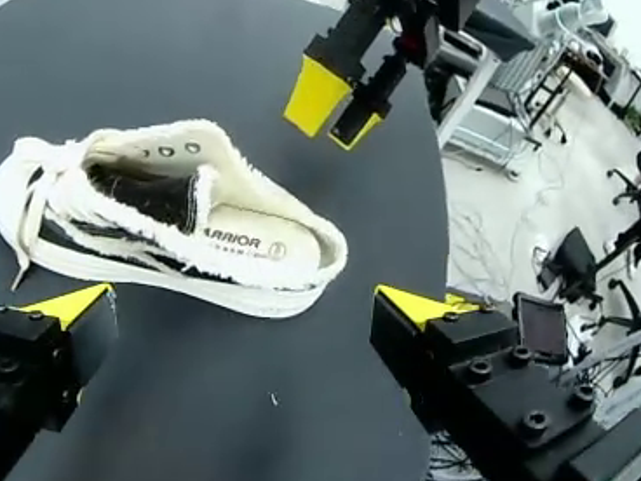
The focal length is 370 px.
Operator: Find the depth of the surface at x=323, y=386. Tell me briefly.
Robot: 0.253m from the camera.
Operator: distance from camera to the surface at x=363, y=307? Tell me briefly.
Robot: 0.296m, roughly.
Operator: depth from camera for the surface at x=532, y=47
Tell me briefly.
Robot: The camera is 1.097m from the surface at x=532, y=47.
